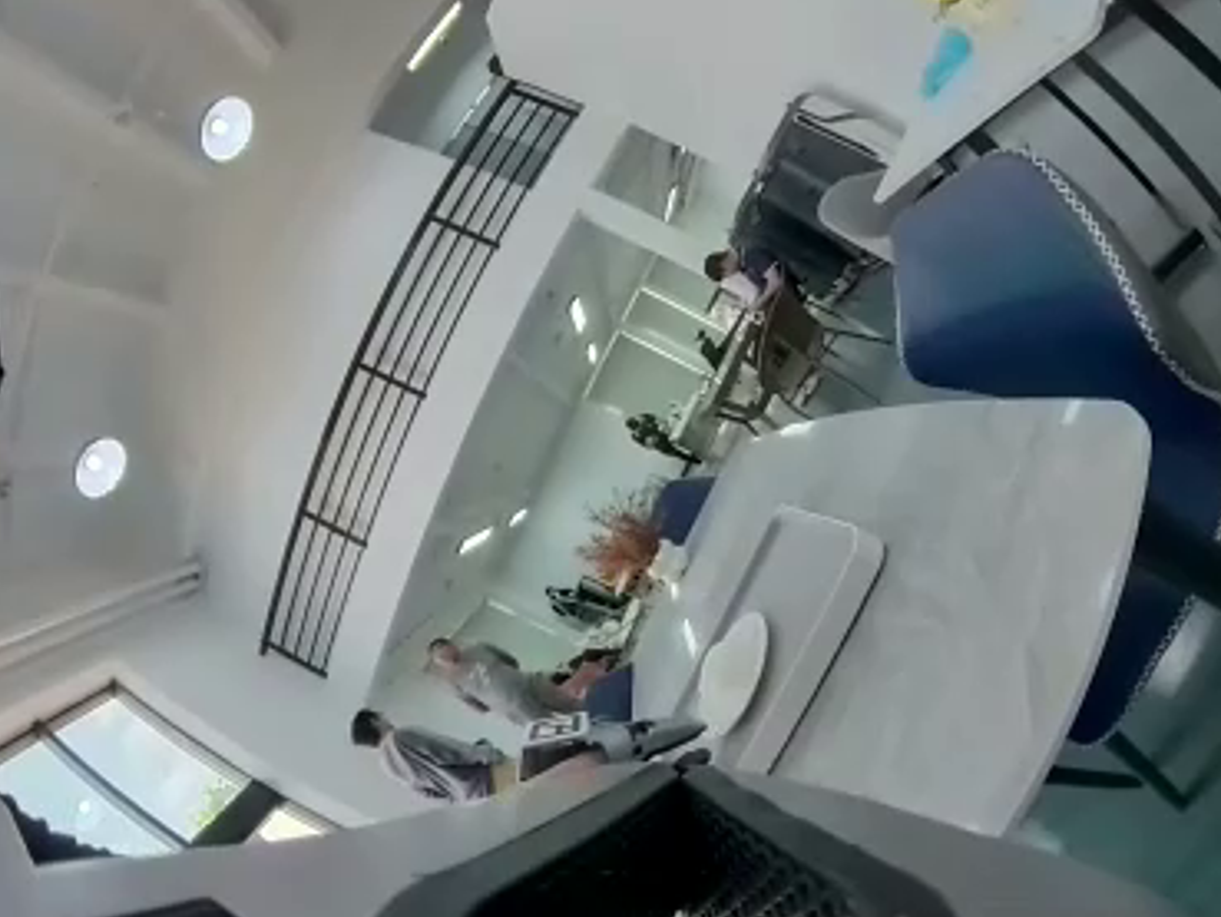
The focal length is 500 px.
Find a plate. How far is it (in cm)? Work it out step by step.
Position in the image: (729, 676)
Edges: (719, 731), (742, 618)
Apparent size = √((742 - 719)² + (731 - 618)²) = 115 px
Physical size ≈ 13.7 cm
Depth = focal length · physical size / apparent size = 500 · 13.7 / 115 = 59.6 cm
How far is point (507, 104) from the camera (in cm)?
355.7
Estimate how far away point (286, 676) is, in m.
3.896
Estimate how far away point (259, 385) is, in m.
3.632
